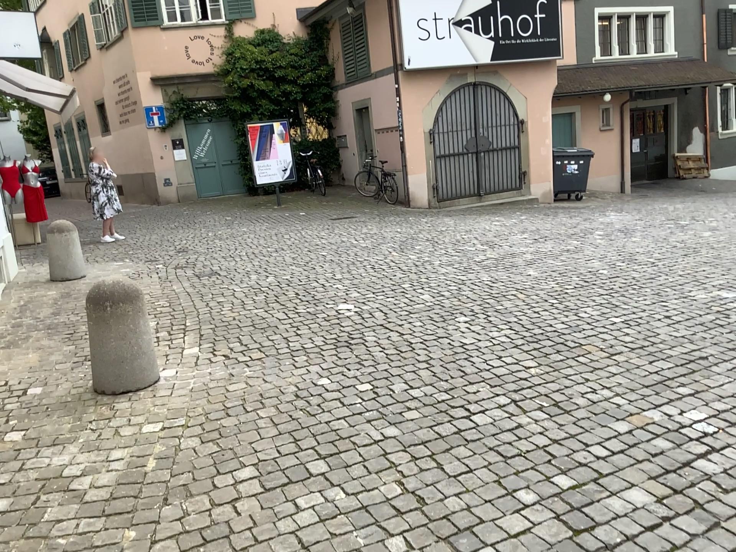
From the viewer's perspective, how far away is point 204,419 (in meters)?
3.25

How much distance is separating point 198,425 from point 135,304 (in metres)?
0.98

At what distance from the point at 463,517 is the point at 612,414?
119 cm

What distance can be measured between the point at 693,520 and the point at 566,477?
1.58ft

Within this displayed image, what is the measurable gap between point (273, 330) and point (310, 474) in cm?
210

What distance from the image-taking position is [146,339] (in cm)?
379

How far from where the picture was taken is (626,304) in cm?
492

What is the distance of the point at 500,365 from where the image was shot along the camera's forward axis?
3.79m

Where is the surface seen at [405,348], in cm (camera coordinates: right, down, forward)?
(30, 49, 418)

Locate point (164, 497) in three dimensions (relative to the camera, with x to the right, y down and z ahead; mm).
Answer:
(-834, 932, 2570)

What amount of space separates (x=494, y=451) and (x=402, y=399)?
0.71m

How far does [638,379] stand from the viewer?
3506 mm

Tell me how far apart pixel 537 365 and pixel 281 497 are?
1.92m

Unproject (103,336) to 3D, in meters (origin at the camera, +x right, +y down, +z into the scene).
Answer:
(-1.56, 0.36, 3.69)

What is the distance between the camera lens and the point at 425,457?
110 inches

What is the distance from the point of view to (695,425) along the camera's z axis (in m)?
2.95

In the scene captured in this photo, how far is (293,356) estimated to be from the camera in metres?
4.13

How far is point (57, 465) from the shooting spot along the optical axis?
286 centimetres
